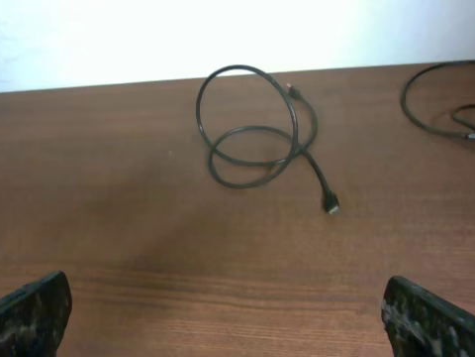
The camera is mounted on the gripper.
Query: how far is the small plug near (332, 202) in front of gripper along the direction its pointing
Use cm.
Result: 26.7 centimetres.
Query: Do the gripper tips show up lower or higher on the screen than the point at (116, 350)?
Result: In the camera image, the gripper tips appear higher than the point at (116, 350).
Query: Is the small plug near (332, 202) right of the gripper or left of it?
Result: The answer is right.
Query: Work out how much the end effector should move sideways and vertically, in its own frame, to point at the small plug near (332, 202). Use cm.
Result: You'd move 12.2 centimetres right and 11.7 centimetres down.
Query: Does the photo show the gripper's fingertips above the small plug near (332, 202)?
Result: No.
